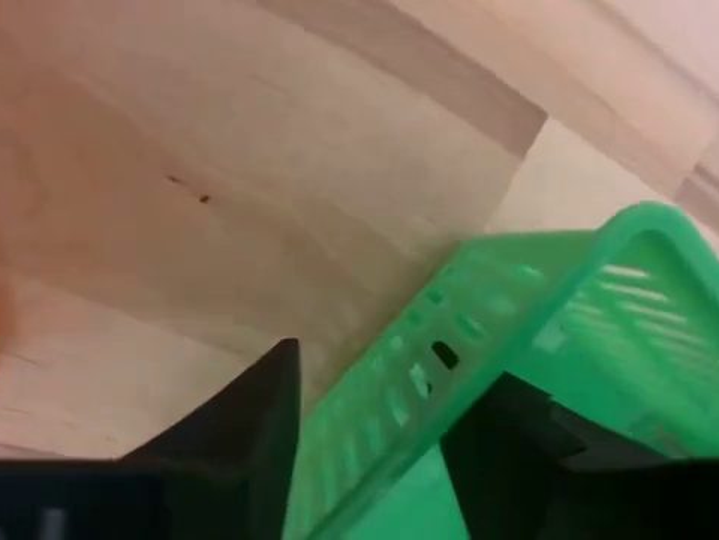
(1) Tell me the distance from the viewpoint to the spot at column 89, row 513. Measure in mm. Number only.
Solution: 34
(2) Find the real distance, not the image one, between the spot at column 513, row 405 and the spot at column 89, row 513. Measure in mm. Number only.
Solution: 59
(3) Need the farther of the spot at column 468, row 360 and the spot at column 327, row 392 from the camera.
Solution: spot at column 327, row 392
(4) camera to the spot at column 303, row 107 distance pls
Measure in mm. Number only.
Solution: 114
